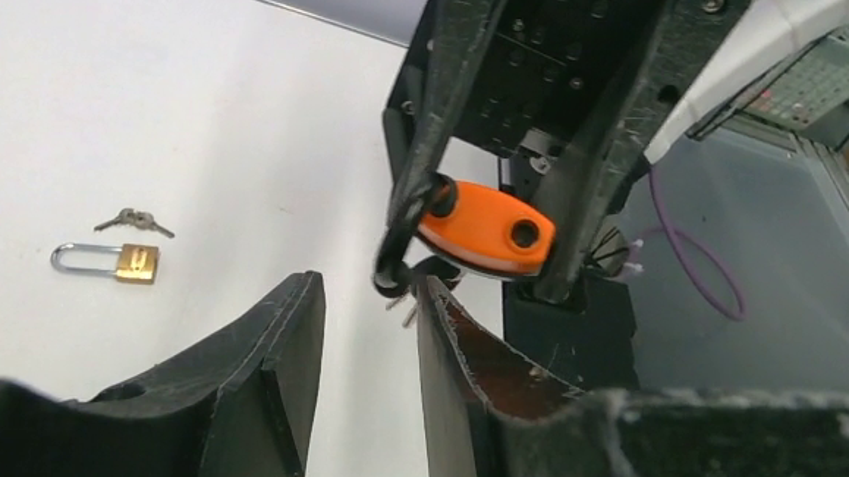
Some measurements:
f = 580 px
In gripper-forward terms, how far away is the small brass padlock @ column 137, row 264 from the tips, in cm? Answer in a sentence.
To be level with the small brass padlock @ column 137, row 264, the gripper must still advance 16.1 cm.
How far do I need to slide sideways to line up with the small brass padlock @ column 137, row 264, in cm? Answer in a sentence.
The TCP must translate sideways to align with the small brass padlock @ column 137, row 264, by 18.6 cm left.
